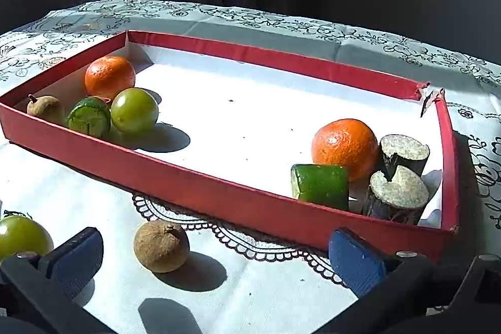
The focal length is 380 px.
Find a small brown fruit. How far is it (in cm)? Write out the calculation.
Location: (159, 243)
Edges: (134, 251), (188, 242)
Span in the image = sqrt((188 - 134)^2 + (251 - 242)^2) = 55 px
Real span: about 2.6 cm
Depth = focal length * real span / span in the image = 380 * 2.6 / 55 = 18.0 cm
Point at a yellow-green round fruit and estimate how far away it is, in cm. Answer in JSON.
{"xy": [13, 234], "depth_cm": 15.4}
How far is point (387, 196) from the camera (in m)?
0.176
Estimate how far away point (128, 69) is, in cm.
31.2
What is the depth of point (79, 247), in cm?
10.9
